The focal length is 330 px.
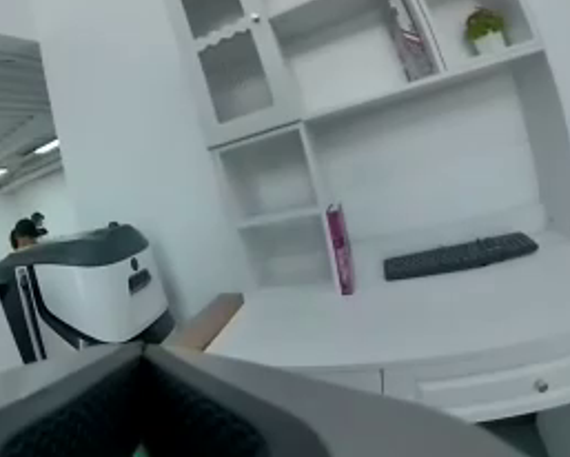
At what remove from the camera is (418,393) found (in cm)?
66.7

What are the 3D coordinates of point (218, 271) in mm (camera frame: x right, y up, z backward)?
(-285, -196, -1490)

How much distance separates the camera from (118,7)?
51.67 inches

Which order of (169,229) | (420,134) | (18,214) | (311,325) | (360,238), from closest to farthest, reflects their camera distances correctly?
1. (311,325)
2. (420,134)
3. (360,238)
4. (169,229)
5. (18,214)

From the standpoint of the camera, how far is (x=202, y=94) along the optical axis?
981 millimetres

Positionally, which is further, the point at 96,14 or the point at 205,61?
the point at 96,14

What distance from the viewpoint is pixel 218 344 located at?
0.834 metres

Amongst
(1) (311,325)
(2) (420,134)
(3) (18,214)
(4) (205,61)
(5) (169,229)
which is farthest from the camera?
(3) (18,214)

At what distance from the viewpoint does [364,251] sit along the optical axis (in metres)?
1.263

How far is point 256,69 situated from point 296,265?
0.737 metres

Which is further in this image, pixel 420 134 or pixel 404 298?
pixel 420 134

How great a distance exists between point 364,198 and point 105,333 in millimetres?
1040

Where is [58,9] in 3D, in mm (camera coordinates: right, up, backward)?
(-1262, 1337, -1410)

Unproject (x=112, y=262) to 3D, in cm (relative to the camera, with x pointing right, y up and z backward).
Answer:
(-61.6, -14.4, -111.4)

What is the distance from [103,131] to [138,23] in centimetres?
60.3

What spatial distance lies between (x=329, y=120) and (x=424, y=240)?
1.732 feet

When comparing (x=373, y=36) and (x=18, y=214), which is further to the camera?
(x=18, y=214)

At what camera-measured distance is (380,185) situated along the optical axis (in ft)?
4.064

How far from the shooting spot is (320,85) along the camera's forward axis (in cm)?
117.4

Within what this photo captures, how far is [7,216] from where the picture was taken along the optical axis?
4801 millimetres

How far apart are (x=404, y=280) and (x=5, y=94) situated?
361.0cm

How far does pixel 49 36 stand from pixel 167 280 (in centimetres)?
167.1

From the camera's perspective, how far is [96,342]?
1.040m
